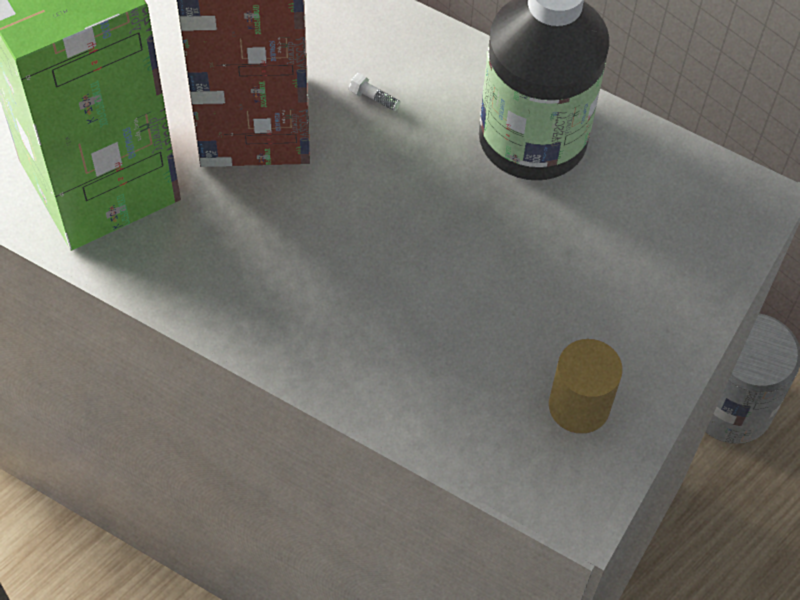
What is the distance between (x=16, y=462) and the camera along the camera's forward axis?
1.348 meters

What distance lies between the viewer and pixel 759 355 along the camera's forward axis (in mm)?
1341

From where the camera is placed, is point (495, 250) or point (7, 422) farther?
point (7, 422)

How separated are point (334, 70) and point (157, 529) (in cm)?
43.3

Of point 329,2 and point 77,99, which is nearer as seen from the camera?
point 77,99

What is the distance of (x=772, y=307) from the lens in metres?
1.837

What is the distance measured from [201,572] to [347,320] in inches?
17.18

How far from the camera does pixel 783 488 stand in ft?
4.603

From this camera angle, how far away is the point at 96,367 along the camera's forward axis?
104.9cm

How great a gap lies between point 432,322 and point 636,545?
0.283m

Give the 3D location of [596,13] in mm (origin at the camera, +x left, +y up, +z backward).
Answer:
(-113, 164, -934)

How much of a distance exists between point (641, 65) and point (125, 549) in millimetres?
760

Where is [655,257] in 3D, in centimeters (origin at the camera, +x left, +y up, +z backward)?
(-15.3, 2.5, -97.3)

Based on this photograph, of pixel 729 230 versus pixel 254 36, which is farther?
pixel 729 230

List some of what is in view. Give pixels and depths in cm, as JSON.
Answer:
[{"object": "box", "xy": [87, 111], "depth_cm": 86.7}, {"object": "cylinder", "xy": [585, 385], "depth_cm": 87.6}]

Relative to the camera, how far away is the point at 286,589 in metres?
1.216

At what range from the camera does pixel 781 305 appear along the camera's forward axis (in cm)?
182.0

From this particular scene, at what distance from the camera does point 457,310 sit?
3.121 ft
